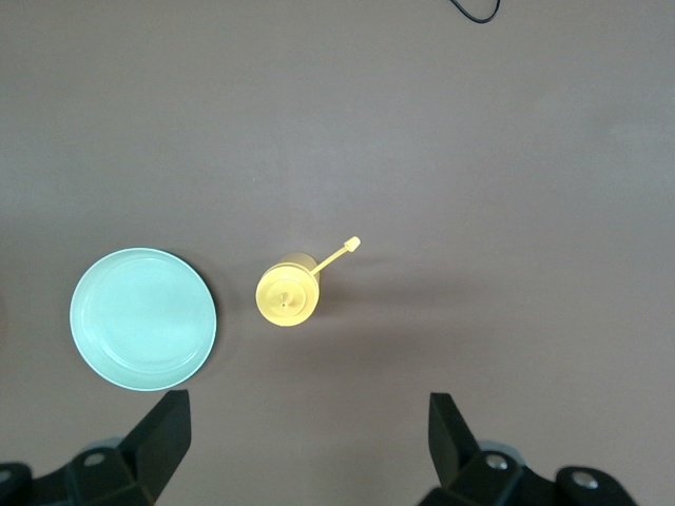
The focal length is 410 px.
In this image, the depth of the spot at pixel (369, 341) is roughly 0.580 m.
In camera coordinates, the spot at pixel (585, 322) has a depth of 0.579 m.
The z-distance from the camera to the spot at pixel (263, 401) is 0.588 m.
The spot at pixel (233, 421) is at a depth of 0.591 m.
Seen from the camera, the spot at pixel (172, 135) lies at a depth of 0.553 m.
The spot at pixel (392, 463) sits 0.597 m from the camera.
